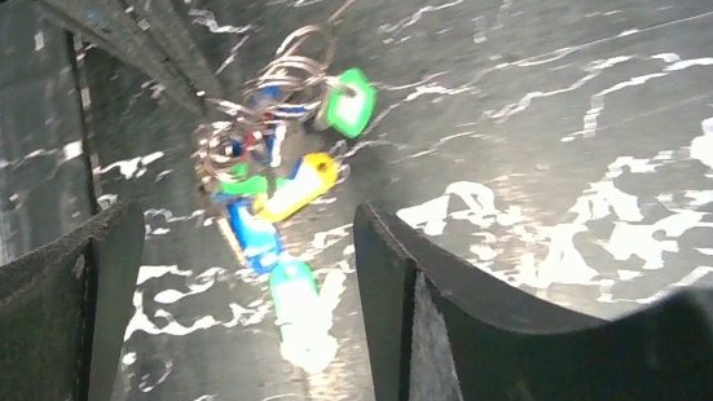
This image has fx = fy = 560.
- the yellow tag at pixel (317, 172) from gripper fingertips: 15 cm
